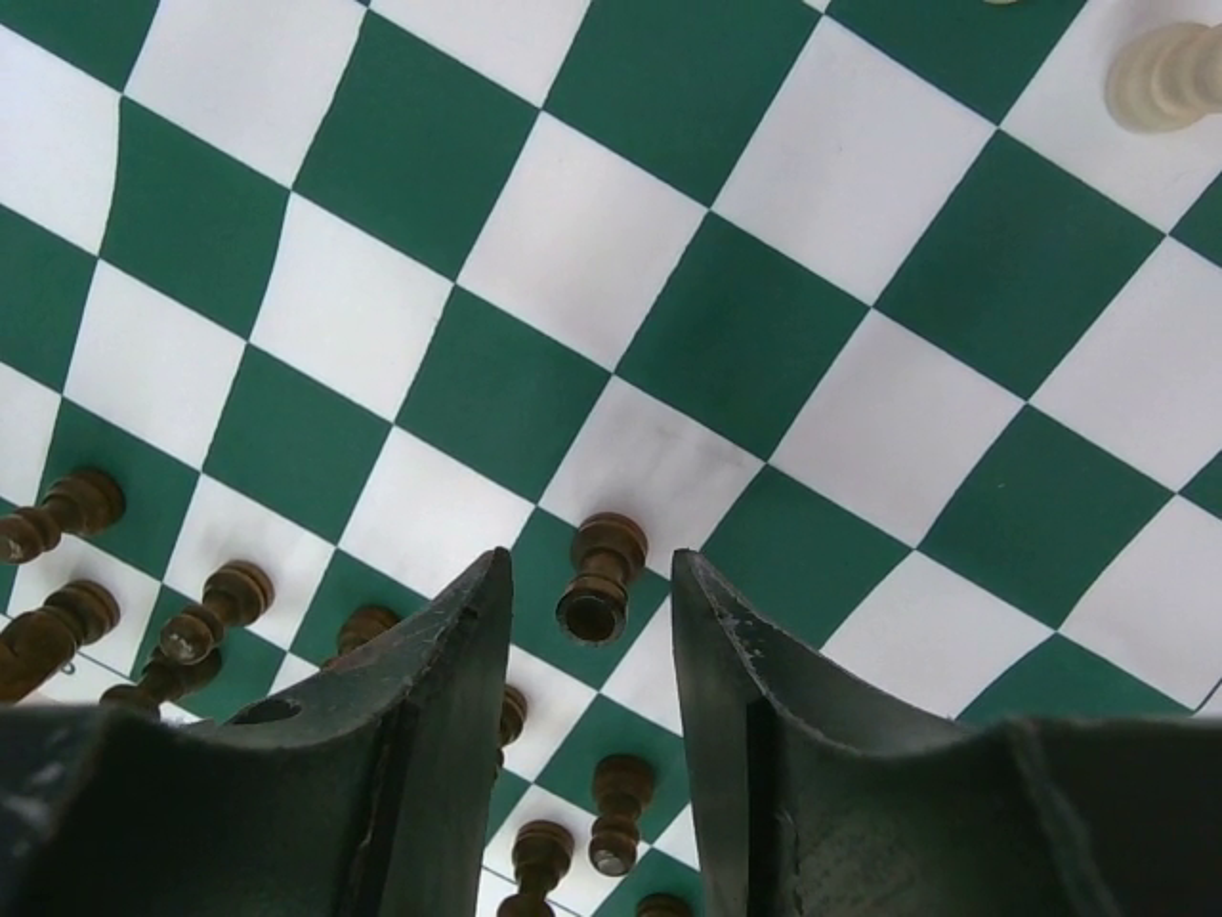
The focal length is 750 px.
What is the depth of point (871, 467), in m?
0.156
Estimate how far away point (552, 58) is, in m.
0.137
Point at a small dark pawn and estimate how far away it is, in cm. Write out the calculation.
Location: (621, 774)
Opposite edges: (618, 876), (625, 756)
Span in pixels = √((625 - 618)² + (876 - 756)²) = 120 px
True span ≈ 2.8 cm
Distance = focal length · true span / span in pixels = 750 · 2.8 / 120 = 17.5 cm
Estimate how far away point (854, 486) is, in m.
0.158
